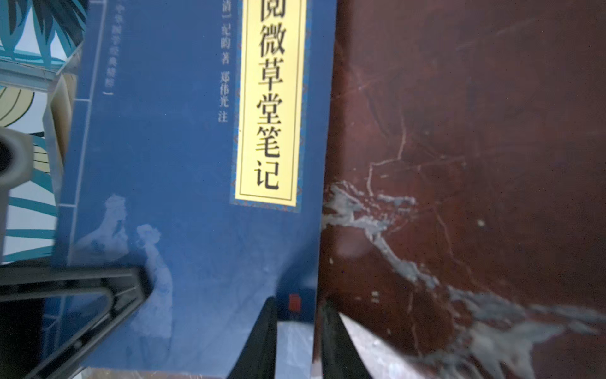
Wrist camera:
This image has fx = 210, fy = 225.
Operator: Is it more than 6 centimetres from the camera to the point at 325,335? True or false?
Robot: True.
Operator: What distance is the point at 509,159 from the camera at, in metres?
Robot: 0.064 metres.
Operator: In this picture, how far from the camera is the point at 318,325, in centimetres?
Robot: 10.0 centimetres.
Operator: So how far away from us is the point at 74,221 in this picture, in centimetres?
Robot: 11.6 centimetres.
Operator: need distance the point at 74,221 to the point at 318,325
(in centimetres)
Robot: 13.9 centimetres.
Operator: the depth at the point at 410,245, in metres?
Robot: 0.081 metres.
